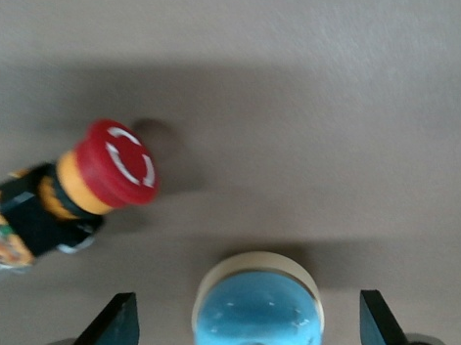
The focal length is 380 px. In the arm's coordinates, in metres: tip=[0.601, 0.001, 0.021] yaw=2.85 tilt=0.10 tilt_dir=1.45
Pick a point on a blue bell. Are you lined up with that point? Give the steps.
Blue bell: pixel (256, 323)
Going straight down, the gripper lands at: (248, 298)
Error right in the picture ≈ 0.004 m
Error up in the picture ≈ -0.005 m
Picture right, in the arm's axes = (cos(yaw), sin(yaw)) = (cos(2.85), sin(2.85)) = (-0.958, 0.287)
Picture up, in the arm's axes = (-sin(yaw), cos(yaw)) = (-0.287, -0.958)
Move = error right · picture right + error up · picture up = 0.004 · (-0.958, 0.287) + (-0.005) · (-0.287, -0.958) = (-0.002, 0.006) m
Target = tip + move = (0.601, 0.001) + (-0.002, 0.006) = (0.599, 0.007) m
Distance to move = √((-0.002)² + 0.006²) = 0.006 m
Lined up (within 0.02 m)? 0.006 < 0.02, so yes
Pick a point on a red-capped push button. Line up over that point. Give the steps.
Red-capped push button: pixel (67, 193)
Going straight down, the gripper lands at: (248, 298)
Error right in the picture ≈ -0.069 m
Error up in the picture ≈ 0.050 m
Picture right, in the arm's axes = (cos(yaw), sin(yaw)) = (cos(2.85), sin(2.85)) = (-0.958, 0.287)
Picture up, in the arm's axes = (-sin(yaw), cos(yaw)) = (-0.287, -0.958)
Move = error right · picture right + error up · picture up = -0.069 · (-0.958, 0.287) + 0.050 · (-0.287, -0.958) = (0.052, -0.068) m
Target = tip + move = (0.601, 0.001) + (0.052, -0.068) = (0.653, -0.067) m
Distance to move = √(0.052² + (-0.068)²) = 0.086 m
Lined up before moving (within 0.02 m)? 0.086 ≥ 0.02, so no
